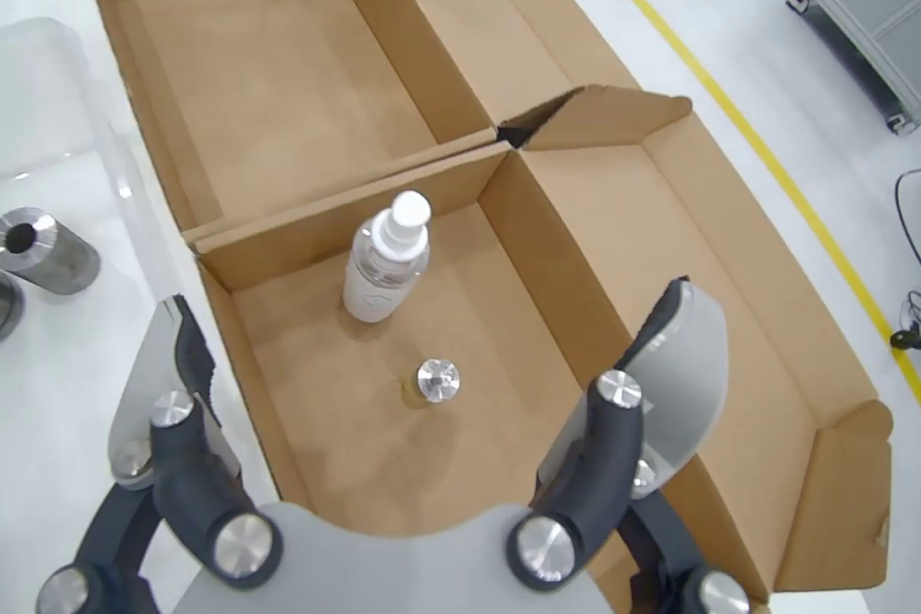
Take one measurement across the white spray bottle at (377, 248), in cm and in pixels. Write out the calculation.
Real span ≈ 3.8 cm
Endpoints: (355, 234), (419, 276)
Span in the image = √((419 − 355)² + (276 − 234)²) = 77 px
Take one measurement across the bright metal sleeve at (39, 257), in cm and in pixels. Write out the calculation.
Real span ≈ 3.8 cm
Endpoints: (29, 281), (57, 221)
Span in the image = √((57 − 29)² + (281 − 221)²) = 66 px
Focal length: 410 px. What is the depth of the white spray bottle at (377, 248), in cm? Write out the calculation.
Distance from the camera = focal length × real span / span in the image = 410 × 3.8 / 77 = 20.2 cm
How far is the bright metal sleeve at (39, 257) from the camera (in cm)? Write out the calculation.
Distance from the camera = focal length × real span / span in the image = 410 × 3.8 / 66 = 23.6 cm
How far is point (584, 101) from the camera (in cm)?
27.0
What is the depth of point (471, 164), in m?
0.27
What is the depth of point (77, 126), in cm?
26.9
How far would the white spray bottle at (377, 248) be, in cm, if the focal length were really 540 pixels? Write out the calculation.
Distance from the camera = focal length × real span / span in the image = 540 × 3.8 / 77 = 26.6 cm
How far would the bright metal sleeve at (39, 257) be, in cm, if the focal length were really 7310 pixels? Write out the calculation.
Distance from the camera = focal length × real span / span in the image = 7310 × 3.8 / 66 = 420.9 cm
